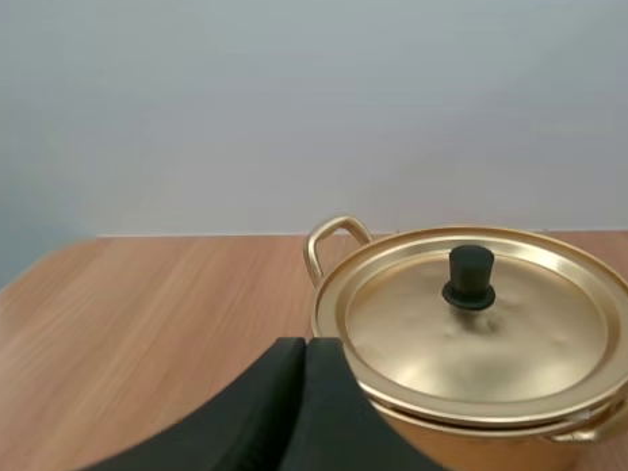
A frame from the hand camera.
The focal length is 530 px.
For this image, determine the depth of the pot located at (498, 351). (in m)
It's 0.234 metres away.
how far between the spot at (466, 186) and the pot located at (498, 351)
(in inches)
Approximately 10.3 inches.
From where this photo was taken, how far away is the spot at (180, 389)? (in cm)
34.3 centimetres or so.
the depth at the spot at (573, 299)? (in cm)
That's 26.7 centimetres.
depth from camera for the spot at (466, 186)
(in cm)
Close to 47.0 centimetres.
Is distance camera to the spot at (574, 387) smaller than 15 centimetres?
nope
